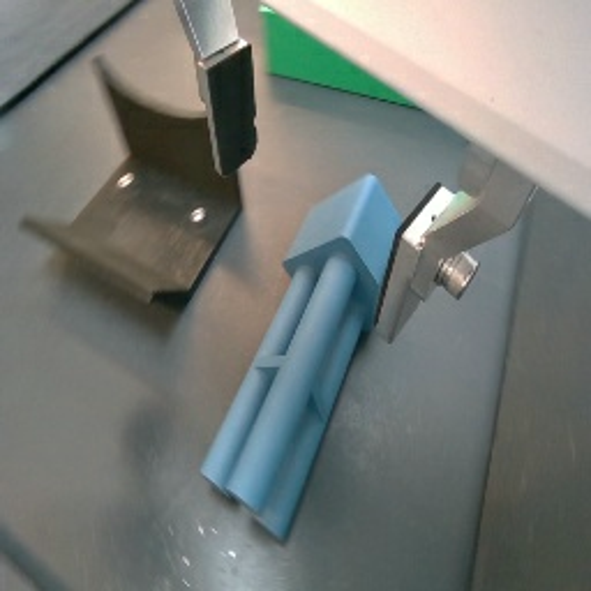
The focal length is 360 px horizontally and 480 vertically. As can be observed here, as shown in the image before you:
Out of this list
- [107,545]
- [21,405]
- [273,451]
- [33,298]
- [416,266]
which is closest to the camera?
[416,266]

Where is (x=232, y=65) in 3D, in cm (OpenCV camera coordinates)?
(-2.1, -6.4, 13.3)

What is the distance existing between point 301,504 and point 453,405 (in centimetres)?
10.2

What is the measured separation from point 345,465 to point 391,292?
0.367 feet

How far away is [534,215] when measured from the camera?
0.267 m

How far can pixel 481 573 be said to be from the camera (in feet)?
0.555

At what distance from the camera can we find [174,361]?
240 mm

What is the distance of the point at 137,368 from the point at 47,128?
0.832 ft

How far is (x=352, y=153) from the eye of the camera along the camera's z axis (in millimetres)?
325

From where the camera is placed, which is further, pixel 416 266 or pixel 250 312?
pixel 250 312

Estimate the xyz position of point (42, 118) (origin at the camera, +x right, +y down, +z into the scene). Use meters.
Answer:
(-0.256, -0.138, 0.372)

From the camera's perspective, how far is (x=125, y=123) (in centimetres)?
29.9

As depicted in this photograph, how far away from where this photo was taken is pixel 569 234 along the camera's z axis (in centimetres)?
23.5

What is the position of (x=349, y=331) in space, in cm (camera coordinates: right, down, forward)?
(3.7, 1.6, 21.9)

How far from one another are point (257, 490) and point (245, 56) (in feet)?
0.436

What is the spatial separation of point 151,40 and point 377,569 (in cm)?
47.3

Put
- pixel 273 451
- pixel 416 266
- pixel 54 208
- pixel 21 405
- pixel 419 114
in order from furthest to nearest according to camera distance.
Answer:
pixel 419 114 > pixel 54 208 > pixel 21 405 > pixel 273 451 > pixel 416 266

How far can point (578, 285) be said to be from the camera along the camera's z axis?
0.689 feet

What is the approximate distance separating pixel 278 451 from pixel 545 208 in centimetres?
24.0

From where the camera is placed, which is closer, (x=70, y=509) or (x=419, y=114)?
(x=70, y=509)

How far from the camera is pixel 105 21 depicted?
0.449 m

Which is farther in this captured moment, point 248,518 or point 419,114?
point 419,114

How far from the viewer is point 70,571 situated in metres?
0.188
